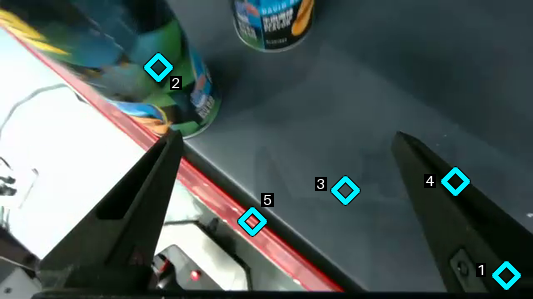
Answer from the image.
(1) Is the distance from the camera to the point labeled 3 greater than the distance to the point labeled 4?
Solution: yes
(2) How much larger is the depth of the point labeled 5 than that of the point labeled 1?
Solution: 5.1 inches more distance.
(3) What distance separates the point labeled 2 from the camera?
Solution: About 5.0 inches.
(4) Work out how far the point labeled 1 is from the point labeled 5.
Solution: Looks like 5.8 inches.
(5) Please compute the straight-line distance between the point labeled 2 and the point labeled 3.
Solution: Straight line: 5.5 inches.
